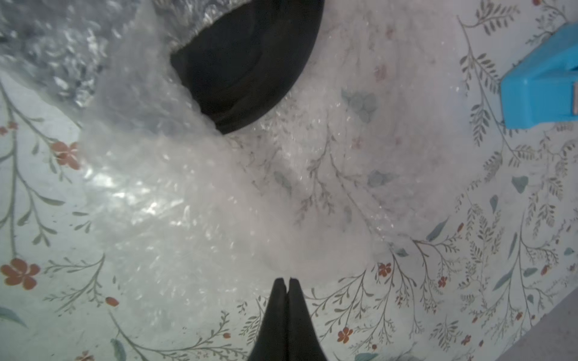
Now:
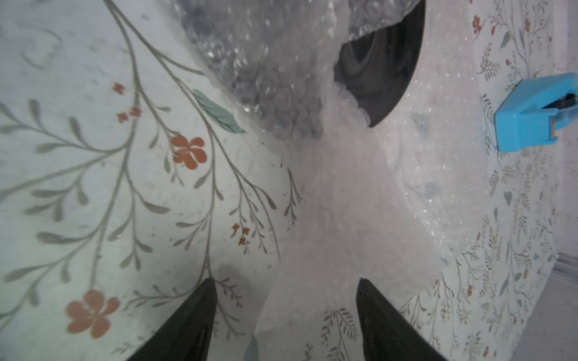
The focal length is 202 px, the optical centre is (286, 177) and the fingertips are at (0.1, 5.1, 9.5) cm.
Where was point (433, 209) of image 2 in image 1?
[380, 198]
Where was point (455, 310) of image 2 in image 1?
[419, 299]
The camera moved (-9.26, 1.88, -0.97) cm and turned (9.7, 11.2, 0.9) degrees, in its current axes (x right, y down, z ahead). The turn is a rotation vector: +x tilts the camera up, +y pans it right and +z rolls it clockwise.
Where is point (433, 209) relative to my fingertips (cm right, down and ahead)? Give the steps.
Same point in image 1: (380, 198)
Lens distortion: small
Without the rotation = (380, 198) rotated by (-9.7, -11.2, -0.9) degrees = (338, 230)
Disparity in x = 338 − 433 = -95 px
Pixels from centre = 338 − 286 = 52 px
Depth = (focal length × move right − pixels from centre × move ahead) / disparity = (202 × (-9.26) − 52 × (-0.97)) / (-95) = (-1870.52 − (-50.44)) / (-95) = -1820.08 / (-95) = 19.2 cm
Right of the camera = (x − centre x) × depth / focal length = (433 − 286) × 19.2 / 202 = 14.0 cm
Down from the camera = (y − centre y) × depth / focal length = (209 − 177) × 19.2 / 202 = 3.0 cm
From the fingertips = (right, down, depth) − fingertips = (14.0, 3.0, 19.2) − (0.1, 5.1, 9.5) = (13.9, -2.1, 9.7) cm
Is that point where the fingertips would close? no
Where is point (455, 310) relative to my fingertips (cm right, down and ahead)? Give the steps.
Same point in image 1: (419, 299)
Lens distortion: small
Without the rotation = (419, 299) rotated by (-9.7, -11.2, -0.9) degrees = (382, 332)
Disparity in x = 382 − 455 = -73 px
Pixels from centre = 382 − 286 = 96 px
Depth = (focal length × move right − pixels from centre × move ahead) / disparity = (202 × (-9.26) − 96 × (-0.97)) / (-73) = (-1870.52 − (-93.12)) / (-73) = -1777.4 / (-73) = 24.3 cm
Right of the camera ≈ 20.4 cm
Down from the camera ≈ 15.0 cm
From the fingertips = (right, down, depth) − fingertips = (20.4, 15.0, 24.3) − (0.1, 5.1, 9.5) = (20.3, 9.9, 14.8) cm
Is that point where the fingertips would close? no
